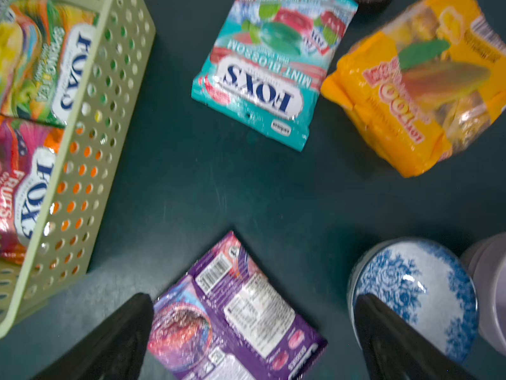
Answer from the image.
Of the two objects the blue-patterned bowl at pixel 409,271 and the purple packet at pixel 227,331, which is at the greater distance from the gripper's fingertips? the blue-patterned bowl
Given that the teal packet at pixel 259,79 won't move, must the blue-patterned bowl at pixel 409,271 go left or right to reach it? left
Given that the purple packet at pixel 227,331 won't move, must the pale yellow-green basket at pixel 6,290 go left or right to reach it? right
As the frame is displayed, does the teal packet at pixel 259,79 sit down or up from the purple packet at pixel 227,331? up
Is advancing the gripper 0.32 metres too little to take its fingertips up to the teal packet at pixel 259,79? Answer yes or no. no
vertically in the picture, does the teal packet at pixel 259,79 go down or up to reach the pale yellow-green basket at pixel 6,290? down
